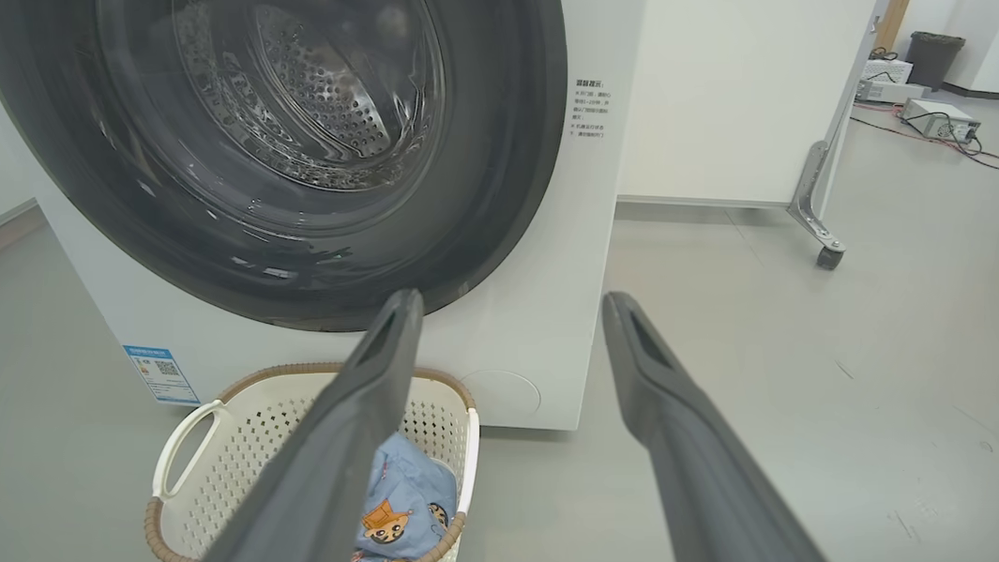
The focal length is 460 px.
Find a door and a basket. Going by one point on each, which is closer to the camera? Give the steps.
Door: pixel (504, 159), depth ≈ 36.1 cm
Basket: pixel (204, 489), depth ≈ 44.8 cm
Compare the depths: 36.1 < 44.8
Answer: door
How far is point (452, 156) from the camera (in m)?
0.39
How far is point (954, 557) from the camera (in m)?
0.48
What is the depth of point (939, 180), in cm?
137.3
